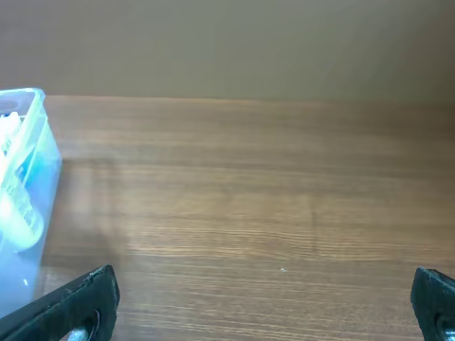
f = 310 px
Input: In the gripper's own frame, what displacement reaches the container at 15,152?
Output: left 0.225 m / down 0.025 m / forward 0.174 m
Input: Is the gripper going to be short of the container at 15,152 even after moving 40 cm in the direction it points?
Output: no
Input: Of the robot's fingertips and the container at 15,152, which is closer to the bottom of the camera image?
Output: the robot's fingertips
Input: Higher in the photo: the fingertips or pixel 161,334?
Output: the fingertips
